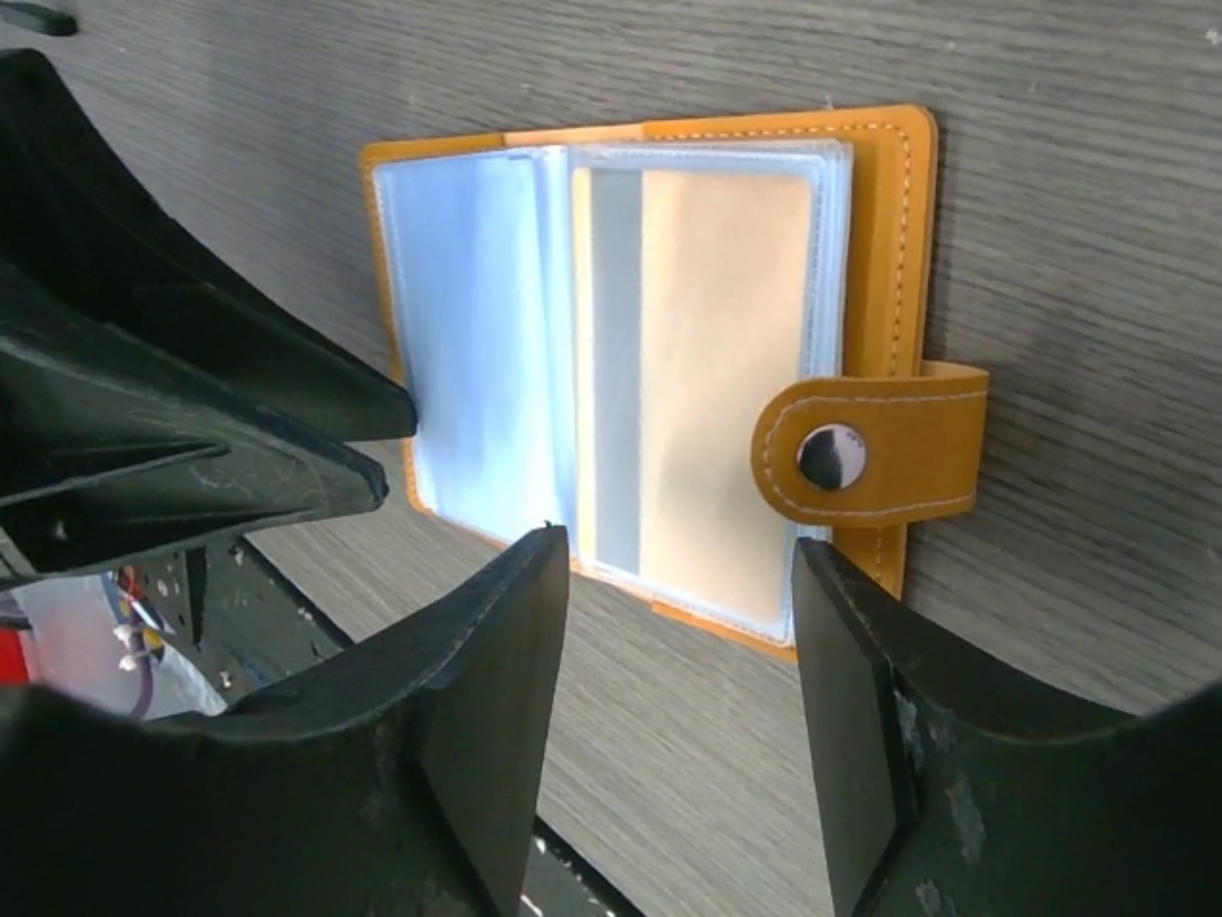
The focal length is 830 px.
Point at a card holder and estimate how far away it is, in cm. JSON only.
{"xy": [911, 405], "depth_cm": 11.5}
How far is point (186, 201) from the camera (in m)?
0.308
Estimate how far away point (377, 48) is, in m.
0.214
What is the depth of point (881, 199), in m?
0.134
